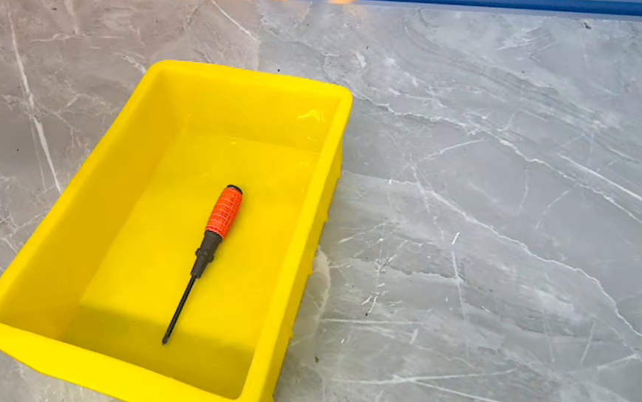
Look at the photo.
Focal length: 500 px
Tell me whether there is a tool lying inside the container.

Yes, a tool is lying inside the container.

Which of these is closer to the viewer: the bin at (107, 377) or the screwdriver at (212, 237)? Reply in plain English.

In the comparison between the bin at (107, 377) and the screwdriver at (212, 237), the closer to the camera is the bin.

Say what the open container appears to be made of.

It appears to be made of plastic.

Is point (622, 49) or is point (110, 214) the farther one from the camera? Reply in plain English.

Between point (622, 49) and point (110, 214), the more distant from the lens is point (622, 49).

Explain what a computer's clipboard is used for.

It temporarily holds copied or cut data so that it can be pasted elsewhere.

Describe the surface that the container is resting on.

It rests on a grey, marble-patterned surface with pale veins.

